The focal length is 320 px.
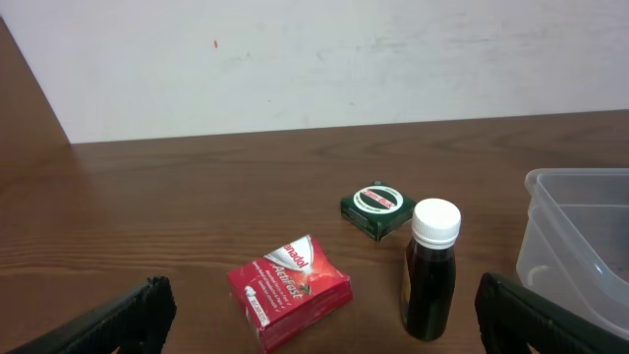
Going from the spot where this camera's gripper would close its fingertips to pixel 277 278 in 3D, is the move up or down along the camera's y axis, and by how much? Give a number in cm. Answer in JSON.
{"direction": "down", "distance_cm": 5.2}

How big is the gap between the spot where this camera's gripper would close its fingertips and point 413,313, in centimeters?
17.7

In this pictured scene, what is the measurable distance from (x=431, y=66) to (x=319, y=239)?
38.2cm

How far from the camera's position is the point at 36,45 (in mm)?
585

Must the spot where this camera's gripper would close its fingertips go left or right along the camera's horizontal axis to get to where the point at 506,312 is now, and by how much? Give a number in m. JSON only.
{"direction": "right", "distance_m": 0.049}

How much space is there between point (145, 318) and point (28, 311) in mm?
343

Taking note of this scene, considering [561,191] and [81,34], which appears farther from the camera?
[81,34]

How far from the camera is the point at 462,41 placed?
1.742 feet

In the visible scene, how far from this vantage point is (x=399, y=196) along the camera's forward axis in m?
0.36

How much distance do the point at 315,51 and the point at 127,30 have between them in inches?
13.29

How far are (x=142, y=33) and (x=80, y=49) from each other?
13.2cm

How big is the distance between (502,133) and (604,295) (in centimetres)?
41.7

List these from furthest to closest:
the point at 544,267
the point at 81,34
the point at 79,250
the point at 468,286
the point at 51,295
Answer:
the point at 81,34 → the point at 79,250 → the point at 51,295 → the point at 468,286 → the point at 544,267

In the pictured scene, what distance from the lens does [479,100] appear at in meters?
0.58

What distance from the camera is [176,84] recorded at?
1.983 ft

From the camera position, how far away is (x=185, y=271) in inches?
13.20

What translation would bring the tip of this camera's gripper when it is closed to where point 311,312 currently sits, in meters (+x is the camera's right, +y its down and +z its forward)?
(-0.004, 0.076, 0.165)

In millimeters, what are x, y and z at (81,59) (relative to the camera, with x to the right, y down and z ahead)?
(-444, -222, 593)

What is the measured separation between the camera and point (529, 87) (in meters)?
0.56

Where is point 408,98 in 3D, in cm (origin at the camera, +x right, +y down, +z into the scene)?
(16.8, -14.5, 58.6)

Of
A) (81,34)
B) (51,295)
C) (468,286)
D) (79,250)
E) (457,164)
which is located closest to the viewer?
(468,286)

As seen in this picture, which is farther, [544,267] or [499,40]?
[499,40]

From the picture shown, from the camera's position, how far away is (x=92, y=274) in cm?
34.3

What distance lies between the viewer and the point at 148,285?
0.275 ft

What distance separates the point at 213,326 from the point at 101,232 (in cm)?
23.5

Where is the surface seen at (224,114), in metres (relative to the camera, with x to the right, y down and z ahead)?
(-0.182, -0.124, 0.629)

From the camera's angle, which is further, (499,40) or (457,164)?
(499,40)
